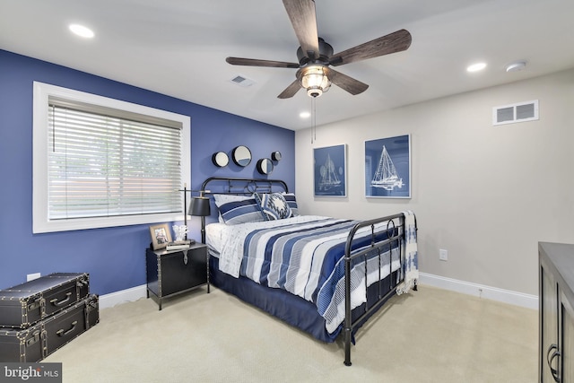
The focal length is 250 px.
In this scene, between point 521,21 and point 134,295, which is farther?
point 134,295

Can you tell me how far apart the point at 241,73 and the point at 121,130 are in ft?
5.00

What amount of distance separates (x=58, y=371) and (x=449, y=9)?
364 centimetres

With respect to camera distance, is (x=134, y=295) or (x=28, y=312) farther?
(x=134, y=295)

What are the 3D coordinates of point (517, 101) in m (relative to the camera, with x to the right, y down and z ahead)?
(2.53, -0.98, 2.71)

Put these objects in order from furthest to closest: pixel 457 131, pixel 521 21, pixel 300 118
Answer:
pixel 300 118 > pixel 457 131 > pixel 521 21

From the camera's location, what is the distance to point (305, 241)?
2.22m

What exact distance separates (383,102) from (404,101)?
0.91 ft

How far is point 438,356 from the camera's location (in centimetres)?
187

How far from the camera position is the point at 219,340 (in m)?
2.09

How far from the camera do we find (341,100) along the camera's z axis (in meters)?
3.34

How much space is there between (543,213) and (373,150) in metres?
2.02

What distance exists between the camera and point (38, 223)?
7.41ft

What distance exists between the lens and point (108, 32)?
1910mm

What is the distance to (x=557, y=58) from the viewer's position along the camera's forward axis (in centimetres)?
225

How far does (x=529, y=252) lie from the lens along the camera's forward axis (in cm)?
268

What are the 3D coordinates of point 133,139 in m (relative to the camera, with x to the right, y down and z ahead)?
(-1.80, -0.61, 2.90)

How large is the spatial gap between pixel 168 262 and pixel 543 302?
2.95 metres

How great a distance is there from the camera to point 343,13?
1699 mm

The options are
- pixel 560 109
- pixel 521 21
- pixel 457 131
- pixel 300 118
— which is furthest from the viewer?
pixel 300 118

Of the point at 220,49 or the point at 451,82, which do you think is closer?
the point at 220,49

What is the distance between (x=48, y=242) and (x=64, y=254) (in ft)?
0.56

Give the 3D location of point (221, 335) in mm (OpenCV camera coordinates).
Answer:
(-577, 1255, 2162)
